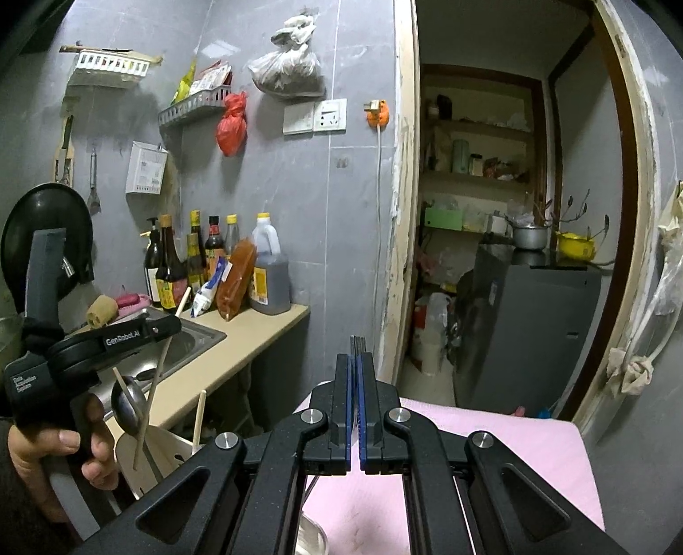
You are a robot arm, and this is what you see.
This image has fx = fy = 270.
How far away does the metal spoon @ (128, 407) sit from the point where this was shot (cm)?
~15.4 centimetres.
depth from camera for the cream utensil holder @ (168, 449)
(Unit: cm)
~16.8 centimetres.
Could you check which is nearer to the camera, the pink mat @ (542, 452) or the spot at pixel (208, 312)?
The pink mat @ (542, 452).
